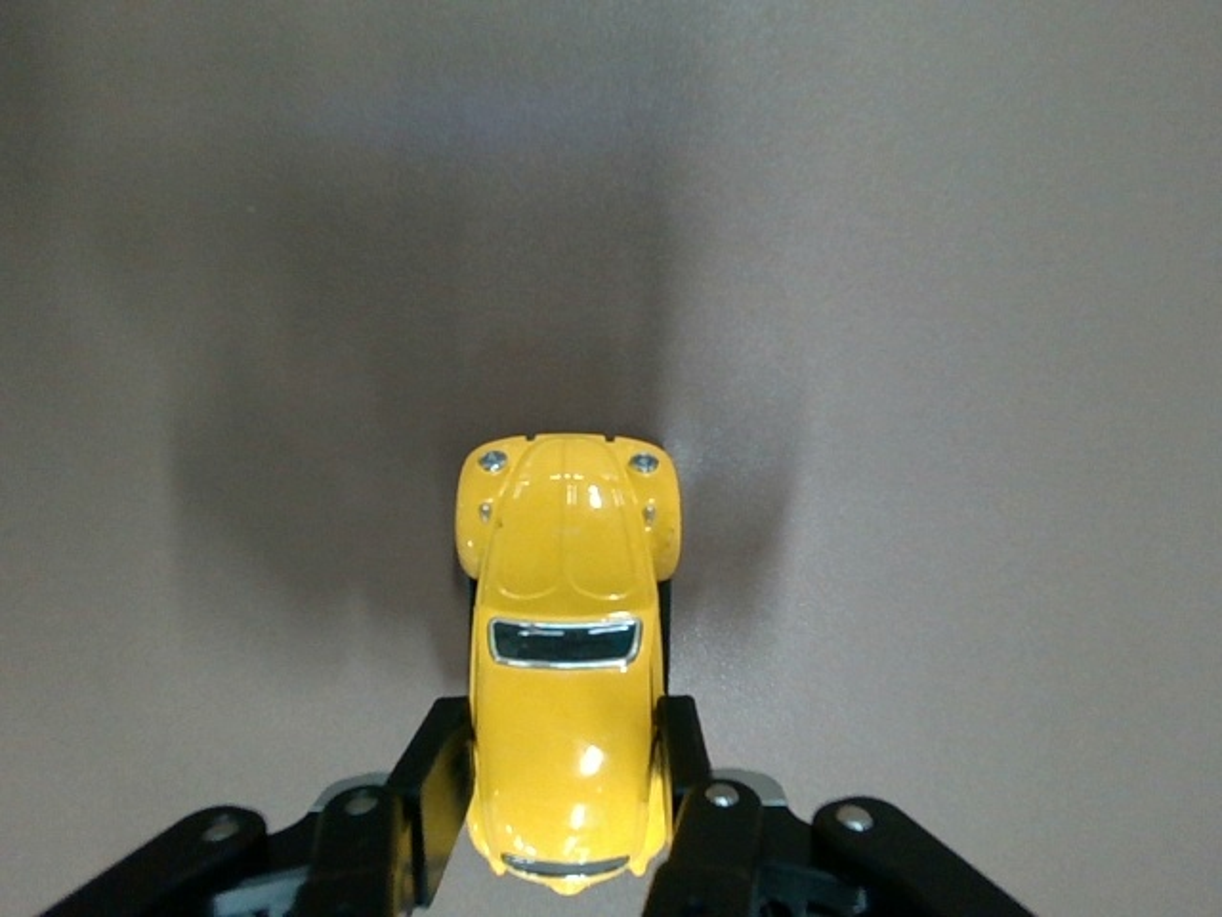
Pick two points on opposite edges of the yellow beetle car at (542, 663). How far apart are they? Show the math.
Physical span: about 3.7 cm
Opposite edges: (470, 663), (665, 663)
Apparent span = 665 - 470 = 195 px
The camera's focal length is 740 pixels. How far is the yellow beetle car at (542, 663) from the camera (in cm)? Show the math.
Depth = focal length * physical span / apparent span = 740 * 3.7 / 195 = 14.0 cm
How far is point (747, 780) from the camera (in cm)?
12.2
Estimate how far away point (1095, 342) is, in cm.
16.3
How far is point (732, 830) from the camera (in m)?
0.105
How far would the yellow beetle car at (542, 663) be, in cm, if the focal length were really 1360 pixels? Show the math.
Depth = focal length * physical span / apparent span = 1360 * 3.7 / 195 = 25.8 cm
